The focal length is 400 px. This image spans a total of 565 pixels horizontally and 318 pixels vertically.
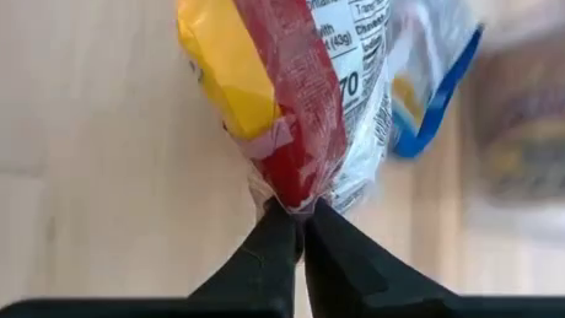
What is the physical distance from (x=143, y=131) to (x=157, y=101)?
0.016 metres

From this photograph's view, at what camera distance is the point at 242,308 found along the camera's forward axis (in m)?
0.035

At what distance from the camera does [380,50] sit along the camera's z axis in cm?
10.0

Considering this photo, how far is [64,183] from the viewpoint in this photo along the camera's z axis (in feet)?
0.504

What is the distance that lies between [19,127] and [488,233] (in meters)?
0.296

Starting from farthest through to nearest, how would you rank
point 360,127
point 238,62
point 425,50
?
point 425,50 > point 360,127 > point 238,62

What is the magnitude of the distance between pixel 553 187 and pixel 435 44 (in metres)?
0.105

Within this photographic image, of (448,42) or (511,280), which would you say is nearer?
(448,42)

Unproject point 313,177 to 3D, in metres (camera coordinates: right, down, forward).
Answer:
(0.007, 0.004, 0.090)

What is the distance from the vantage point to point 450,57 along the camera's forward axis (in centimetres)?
24.6

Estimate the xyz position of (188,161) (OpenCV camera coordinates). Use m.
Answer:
(-0.043, 0.001, 0.181)

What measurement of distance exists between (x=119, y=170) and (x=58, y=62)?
0.050m

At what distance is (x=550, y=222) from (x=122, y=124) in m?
0.342

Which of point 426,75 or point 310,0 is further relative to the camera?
point 426,75

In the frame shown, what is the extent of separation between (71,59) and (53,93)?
0.054 feet

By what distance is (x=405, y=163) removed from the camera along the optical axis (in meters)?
0.255

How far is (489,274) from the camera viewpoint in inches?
11.46

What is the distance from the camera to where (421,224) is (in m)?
0.258

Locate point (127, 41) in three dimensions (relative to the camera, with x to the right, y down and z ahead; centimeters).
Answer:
(-6.9, -5.2, 17.0)

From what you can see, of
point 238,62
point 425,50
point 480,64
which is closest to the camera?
point 238,62

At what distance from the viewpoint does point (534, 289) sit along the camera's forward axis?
319 mm

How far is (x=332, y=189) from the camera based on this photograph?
0.343ft

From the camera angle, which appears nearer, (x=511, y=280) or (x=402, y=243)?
(x=402, y=243)
